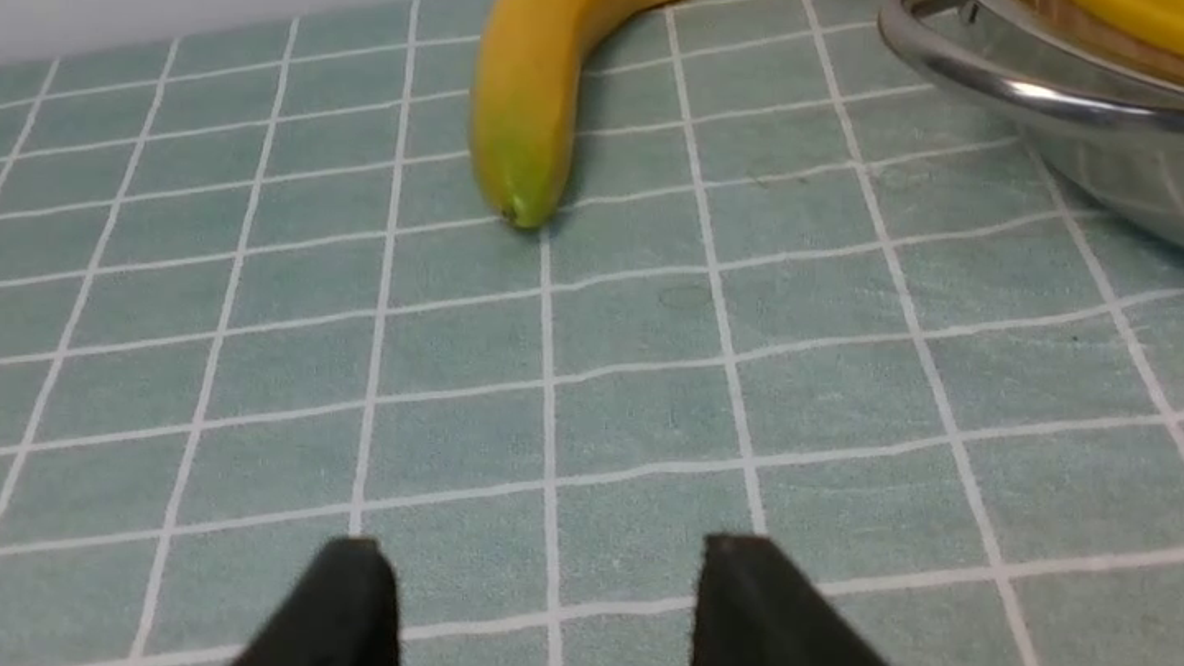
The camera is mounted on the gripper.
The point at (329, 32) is 0.000m above the table.
